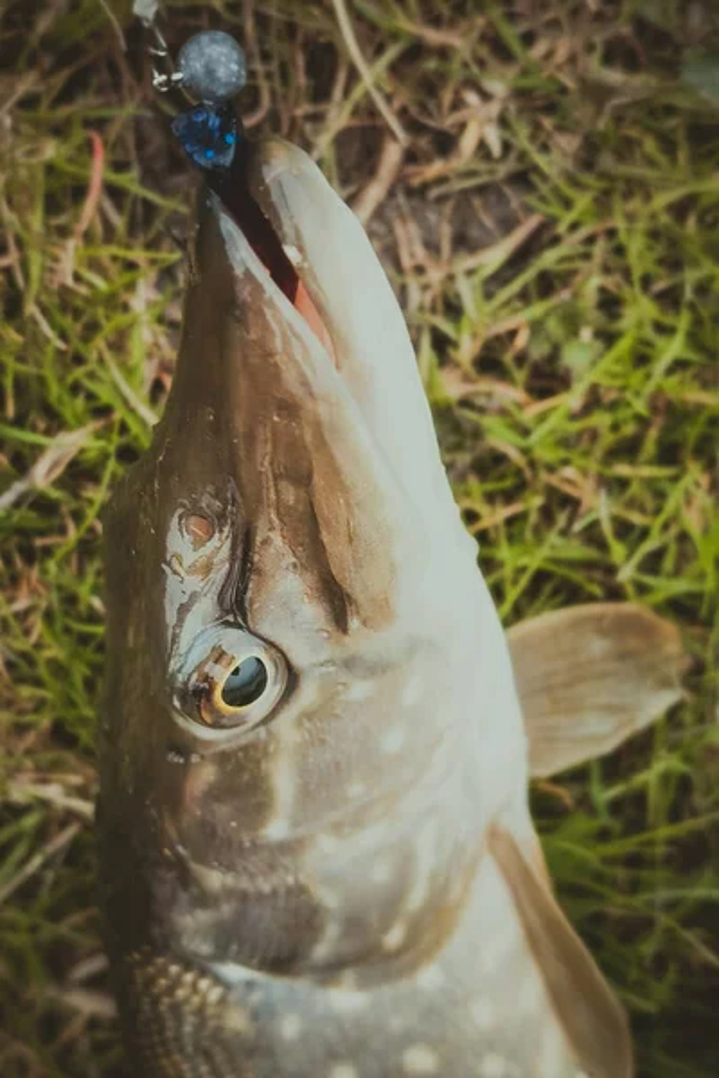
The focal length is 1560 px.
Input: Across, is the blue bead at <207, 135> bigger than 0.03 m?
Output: no
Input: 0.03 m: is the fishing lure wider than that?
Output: no
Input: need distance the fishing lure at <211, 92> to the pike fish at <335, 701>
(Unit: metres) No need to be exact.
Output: 0.11 m
